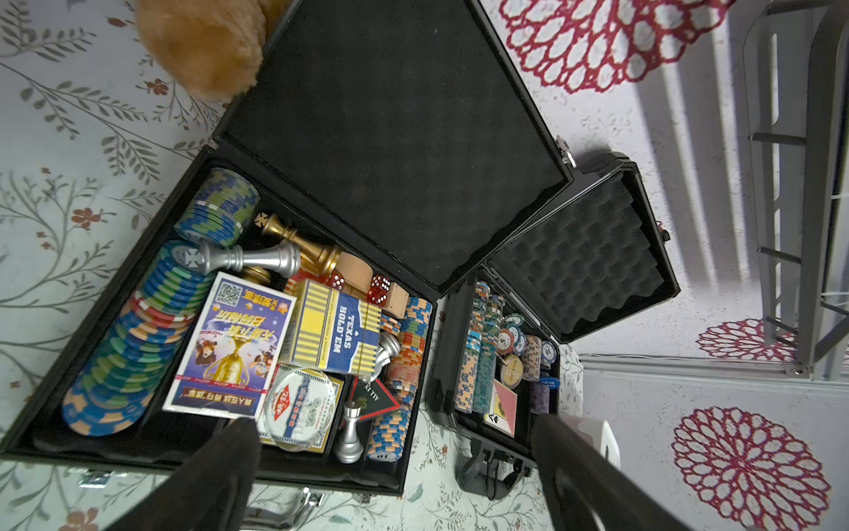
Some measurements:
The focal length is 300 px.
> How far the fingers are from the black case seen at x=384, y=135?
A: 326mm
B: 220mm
B
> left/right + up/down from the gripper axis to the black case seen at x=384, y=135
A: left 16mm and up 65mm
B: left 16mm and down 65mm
A
